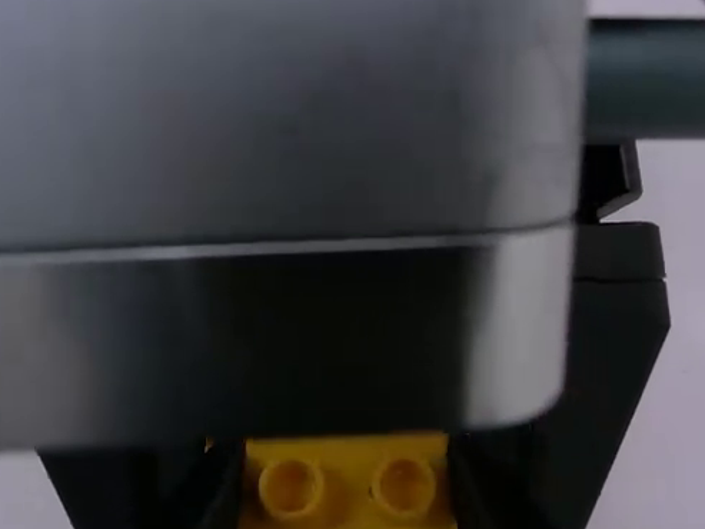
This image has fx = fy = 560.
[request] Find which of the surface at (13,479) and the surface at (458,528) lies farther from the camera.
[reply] surface at (13,479)
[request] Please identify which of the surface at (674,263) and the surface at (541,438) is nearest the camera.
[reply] surface at (541,438)
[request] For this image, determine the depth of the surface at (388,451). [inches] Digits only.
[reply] 3.4
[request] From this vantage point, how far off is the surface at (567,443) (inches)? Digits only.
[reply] 3.4
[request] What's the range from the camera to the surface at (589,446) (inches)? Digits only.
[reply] 3.4
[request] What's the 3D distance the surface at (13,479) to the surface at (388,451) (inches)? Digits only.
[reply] 4.0
